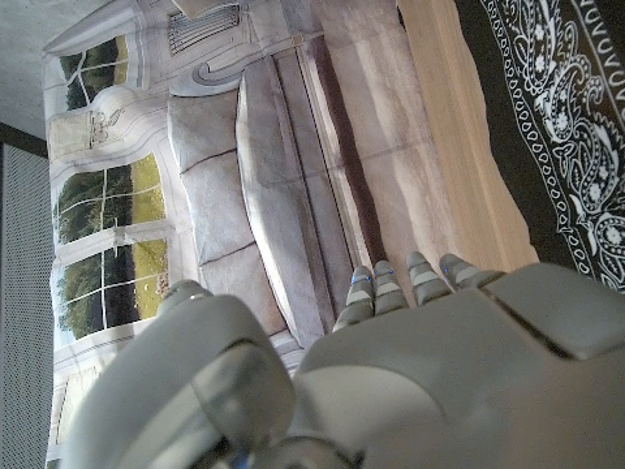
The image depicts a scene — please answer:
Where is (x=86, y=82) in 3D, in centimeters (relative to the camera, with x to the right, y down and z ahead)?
(-56.1, -34.9, 79.6)

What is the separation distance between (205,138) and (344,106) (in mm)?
301

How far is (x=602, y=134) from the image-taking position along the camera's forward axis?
15.5 centimetres

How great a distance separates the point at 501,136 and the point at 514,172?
0.115 ft

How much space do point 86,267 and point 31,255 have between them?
0.922 m

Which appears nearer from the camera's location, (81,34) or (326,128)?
(326,128)

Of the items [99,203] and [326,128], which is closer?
[326,128]

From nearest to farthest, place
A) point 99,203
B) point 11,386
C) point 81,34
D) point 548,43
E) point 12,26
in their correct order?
point 548,43 < point 99,203 < point 81,34 < point 12,26 < point 11,386

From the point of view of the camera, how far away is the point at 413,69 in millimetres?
579

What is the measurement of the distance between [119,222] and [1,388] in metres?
0.980

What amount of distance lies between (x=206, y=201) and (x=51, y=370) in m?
1.152

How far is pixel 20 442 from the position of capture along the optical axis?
3.686 feet

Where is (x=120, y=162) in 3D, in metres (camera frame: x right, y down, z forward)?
(-0.445, -0.155, 0.731)

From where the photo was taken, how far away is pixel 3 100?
1215 mm

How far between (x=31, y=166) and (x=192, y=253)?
47.78 inches

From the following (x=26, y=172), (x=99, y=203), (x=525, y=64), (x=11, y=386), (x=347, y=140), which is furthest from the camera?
(x=26, y=172)

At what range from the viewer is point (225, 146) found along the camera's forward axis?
24.67 inches

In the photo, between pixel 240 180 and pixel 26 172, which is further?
pixel 26 172

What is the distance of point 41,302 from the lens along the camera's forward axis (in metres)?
1.271

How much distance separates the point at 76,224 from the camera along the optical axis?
2.216ft

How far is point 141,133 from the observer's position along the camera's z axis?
71.3cm

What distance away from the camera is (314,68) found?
63.3cm

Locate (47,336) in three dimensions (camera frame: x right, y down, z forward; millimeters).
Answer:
(-1046, 377, 1256)
